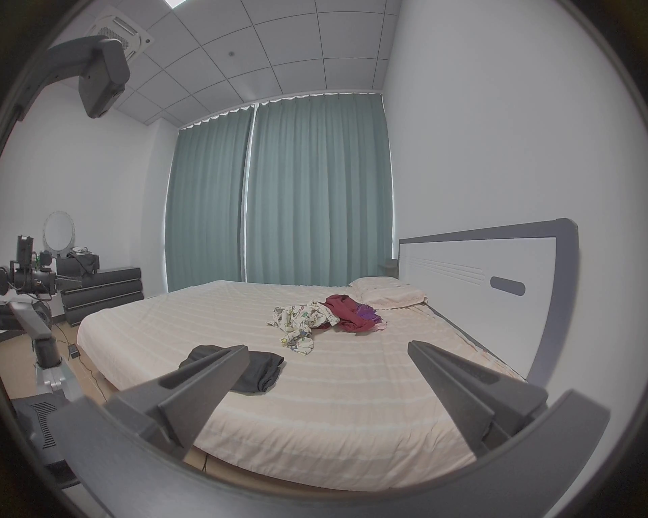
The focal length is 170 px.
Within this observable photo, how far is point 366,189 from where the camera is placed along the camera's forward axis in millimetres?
1921

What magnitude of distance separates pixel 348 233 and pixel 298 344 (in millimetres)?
1524

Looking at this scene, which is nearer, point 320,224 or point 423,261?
point 423,261

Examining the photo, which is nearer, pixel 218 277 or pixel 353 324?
pixel 353 324

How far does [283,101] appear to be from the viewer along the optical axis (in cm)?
190.3

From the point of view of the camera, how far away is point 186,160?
2.090 m

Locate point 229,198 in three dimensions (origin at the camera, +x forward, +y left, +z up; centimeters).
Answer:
(206.4, 123.9, 80.2)

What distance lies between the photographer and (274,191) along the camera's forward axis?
2.005 m

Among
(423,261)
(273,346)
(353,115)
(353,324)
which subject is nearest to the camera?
(273,346)

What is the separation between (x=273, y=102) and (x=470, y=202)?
275.1cm

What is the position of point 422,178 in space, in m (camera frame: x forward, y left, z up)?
(1.066, -0.702, 0.576)

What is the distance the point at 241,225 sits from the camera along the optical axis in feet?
6.784

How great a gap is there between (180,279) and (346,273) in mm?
2492

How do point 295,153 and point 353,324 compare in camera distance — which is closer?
point 353,324

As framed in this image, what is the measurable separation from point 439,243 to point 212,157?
290.2cm

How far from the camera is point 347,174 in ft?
6.297

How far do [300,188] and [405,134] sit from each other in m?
1.254

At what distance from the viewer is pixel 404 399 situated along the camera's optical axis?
0.347m

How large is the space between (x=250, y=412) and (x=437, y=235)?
1135 millimetres

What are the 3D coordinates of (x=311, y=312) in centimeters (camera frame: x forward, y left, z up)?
(78.6, 5.6, -24.3)

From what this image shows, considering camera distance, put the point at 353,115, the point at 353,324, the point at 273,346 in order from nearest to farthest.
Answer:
the point at 273,346 → the point at 353,324 → the point at 353,115

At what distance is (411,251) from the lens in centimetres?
128.8

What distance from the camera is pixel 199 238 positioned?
2.148 meters
